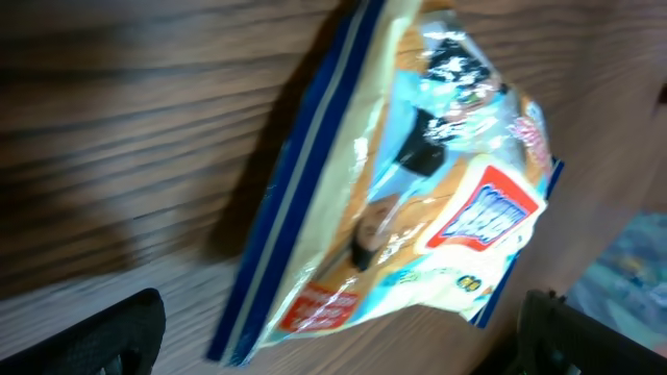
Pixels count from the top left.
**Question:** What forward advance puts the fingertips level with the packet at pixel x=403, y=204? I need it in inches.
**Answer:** 1.3in ahead.

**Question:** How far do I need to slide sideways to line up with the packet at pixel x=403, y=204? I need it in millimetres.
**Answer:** 25mm right or so.

